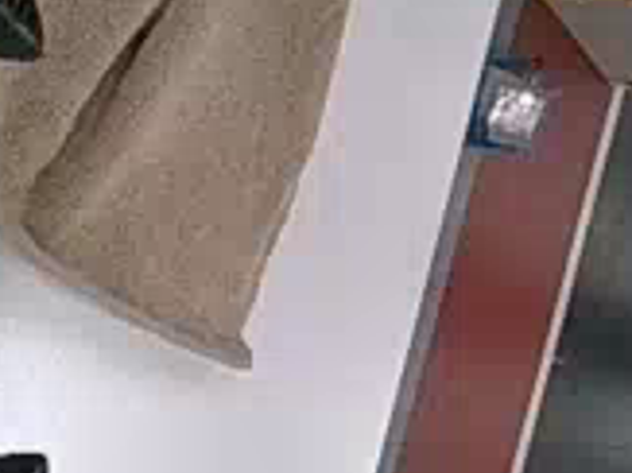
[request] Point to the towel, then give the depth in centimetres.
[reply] x=199, y=157, 36.2 centimetres
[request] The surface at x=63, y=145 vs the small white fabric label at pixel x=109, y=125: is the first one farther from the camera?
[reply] I don't see any small white fabric label in this image.
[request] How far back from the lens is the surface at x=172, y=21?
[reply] 31.4 centimetres, roughly.
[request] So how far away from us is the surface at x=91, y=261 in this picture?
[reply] Roughly 32.9 centimetres.
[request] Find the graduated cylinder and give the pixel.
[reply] I can't answer that: there isn't a graduated cylinder in the photo.
